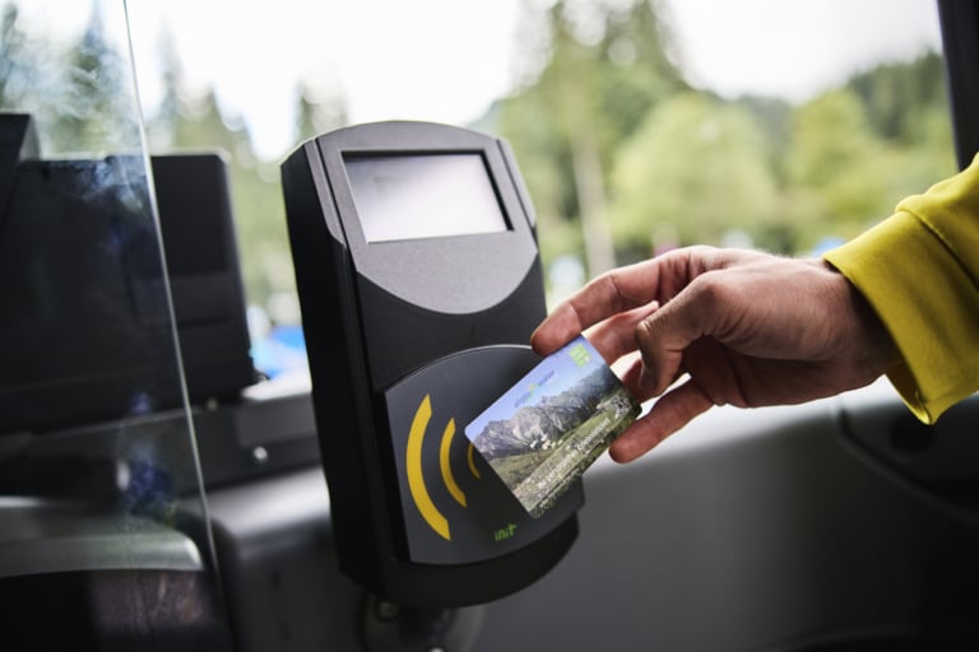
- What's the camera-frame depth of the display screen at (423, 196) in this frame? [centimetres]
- 67.6 centimetres
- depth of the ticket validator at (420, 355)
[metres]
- 0.628 metres
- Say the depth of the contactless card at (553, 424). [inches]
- 24.8 inches
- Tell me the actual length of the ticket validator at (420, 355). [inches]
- 10.3 inches
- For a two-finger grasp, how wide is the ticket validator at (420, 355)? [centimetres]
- 11.6 centimetres
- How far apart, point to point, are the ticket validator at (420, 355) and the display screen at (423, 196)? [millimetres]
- 102 millimetres
